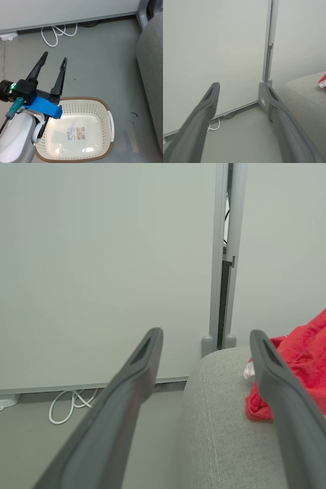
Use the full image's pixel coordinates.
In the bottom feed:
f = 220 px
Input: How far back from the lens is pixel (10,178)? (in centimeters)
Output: 56.2 cm
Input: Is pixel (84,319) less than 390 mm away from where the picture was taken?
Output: no
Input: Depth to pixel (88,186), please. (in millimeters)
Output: 564 mm
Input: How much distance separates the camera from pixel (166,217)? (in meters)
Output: 0.585 m
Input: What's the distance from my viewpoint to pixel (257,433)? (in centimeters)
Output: 25.3 cm
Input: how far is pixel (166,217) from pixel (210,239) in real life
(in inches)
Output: 5.1 in
